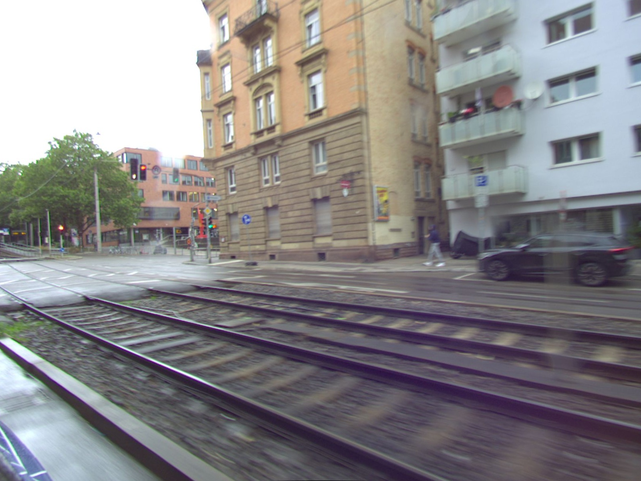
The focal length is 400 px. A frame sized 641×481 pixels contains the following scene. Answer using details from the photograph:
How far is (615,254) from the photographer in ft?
37.1

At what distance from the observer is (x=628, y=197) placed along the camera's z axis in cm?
1630

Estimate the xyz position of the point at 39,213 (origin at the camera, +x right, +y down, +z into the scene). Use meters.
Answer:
(-43.99, -4.15, 62.87)

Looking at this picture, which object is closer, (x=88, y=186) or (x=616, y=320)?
(x=616, y=320)

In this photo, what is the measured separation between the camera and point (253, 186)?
27.3 meters

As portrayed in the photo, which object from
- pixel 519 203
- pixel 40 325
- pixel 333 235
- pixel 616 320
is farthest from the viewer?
pixel 333 235

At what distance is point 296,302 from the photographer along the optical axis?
995 cm

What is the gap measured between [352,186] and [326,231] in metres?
3.25

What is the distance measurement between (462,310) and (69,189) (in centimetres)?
6285

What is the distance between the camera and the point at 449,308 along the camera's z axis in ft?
27.1

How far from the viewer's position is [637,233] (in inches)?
651

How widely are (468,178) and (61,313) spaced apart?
17.3 metres

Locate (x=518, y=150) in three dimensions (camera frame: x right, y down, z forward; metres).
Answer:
(9.44, -4.15, 18.97)

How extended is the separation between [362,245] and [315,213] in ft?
13.3

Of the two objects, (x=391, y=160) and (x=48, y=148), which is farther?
(x=48, y=148)

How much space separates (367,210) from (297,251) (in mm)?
5685

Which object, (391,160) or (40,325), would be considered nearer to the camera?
(40,325)

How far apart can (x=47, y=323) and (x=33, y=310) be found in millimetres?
2132

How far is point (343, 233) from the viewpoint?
863 inches

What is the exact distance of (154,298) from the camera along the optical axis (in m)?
11.4

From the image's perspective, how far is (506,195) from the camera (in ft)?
63.0

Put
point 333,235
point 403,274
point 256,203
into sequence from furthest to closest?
point 256,203 > point 333,235 > point 403,274

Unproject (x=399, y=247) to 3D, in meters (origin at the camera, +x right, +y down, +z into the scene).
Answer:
(4.54, 0.39, 22.82)
